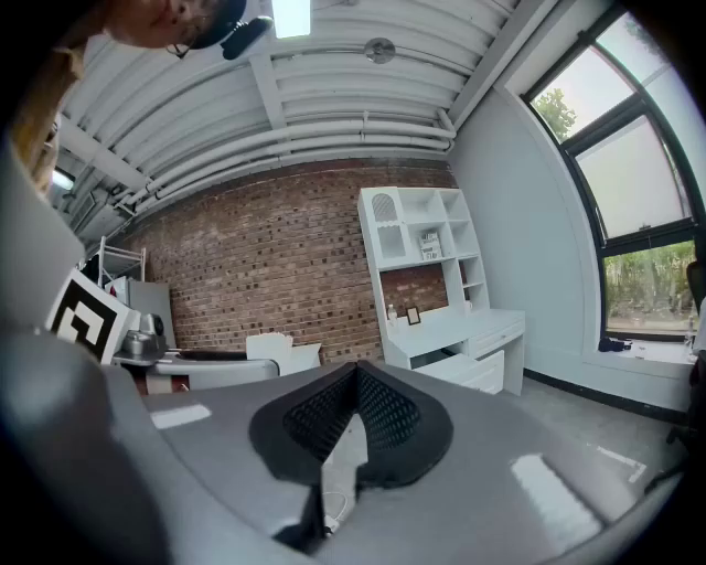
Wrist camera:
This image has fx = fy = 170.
(1) Compute the depth of the drawer seen at column 469, row 373 in camera coordinates. (in cm)
Solution: The drawer seen at column 469, row 373 has a depth from the camera of 55 cm.
(2) Is distance camera to the surface at column 324, row 180 smaller than 100 cm? Reply YES or NO.
Solution: NO
(3) Which has the larger distance to the camera, the surface at column 477, row 150 or the surface at column 437, row 173?
Solution: Of the surface at column 477, row 150 and the surface at column 437, row 173, the camera is farther from the surface at column 437, row 173.
(4) depth from camera for the surface at column 395, row 423
(in cm)
Solution: In this image, the depth of the surface at column 395, row 423 is roughly 6 cm.
(5) How far does the surface at column 324, row 180 sit from the drawer seen at column 469, row 373 in cm?
Solution: Taking depth into account, the drawer seen at column 469, row 373 and the surface at column 324, row 180 are 183 cm apart.
(6) Estimate how far from the lens the surface at column 427, row 347 is. (in cm)
Solution: Relative to the camera, the surface at column 427, row 347 sits at a depth of 84 cm.
